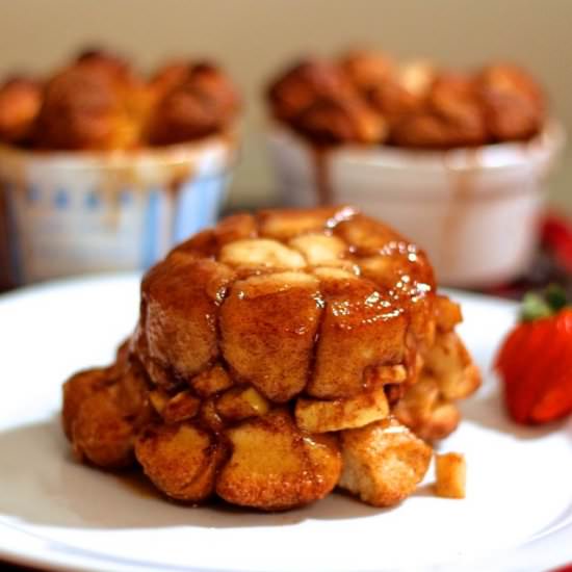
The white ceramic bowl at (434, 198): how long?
roughly 9.3 centimeters
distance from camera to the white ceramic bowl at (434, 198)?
roughly 57.4 centimeters
